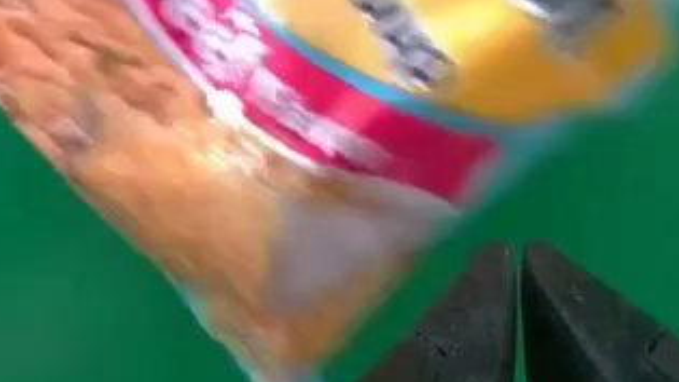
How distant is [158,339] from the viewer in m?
0.171

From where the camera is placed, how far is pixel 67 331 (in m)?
0.171

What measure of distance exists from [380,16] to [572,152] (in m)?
0.090

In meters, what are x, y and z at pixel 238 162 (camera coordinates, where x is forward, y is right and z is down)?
(0.095, -0.013, -0.004)

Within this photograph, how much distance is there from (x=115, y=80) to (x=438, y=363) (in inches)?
2.36

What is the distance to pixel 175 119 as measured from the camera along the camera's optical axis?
0.319ft

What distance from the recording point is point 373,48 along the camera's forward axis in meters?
0.090

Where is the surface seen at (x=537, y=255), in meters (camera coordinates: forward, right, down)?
(0.096, 0.028, 0.009)

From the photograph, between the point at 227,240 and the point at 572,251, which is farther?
the point at 572,251

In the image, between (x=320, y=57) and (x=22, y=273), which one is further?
(x=22, y=273)

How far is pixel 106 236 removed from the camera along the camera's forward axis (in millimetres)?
167

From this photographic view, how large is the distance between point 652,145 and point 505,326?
108 mm

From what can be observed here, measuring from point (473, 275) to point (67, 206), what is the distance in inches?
4.23

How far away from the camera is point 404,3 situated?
0.292ft

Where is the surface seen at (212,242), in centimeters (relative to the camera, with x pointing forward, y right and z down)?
(9.8, -1.7, 0.7)

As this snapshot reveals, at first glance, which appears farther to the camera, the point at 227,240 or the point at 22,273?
the point at 22,273

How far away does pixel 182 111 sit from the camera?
0.097 m

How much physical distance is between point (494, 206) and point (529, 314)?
0.262ft

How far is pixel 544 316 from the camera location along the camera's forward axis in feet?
0.274

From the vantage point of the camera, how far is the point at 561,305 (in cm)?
7.9

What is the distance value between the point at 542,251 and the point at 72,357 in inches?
4.68
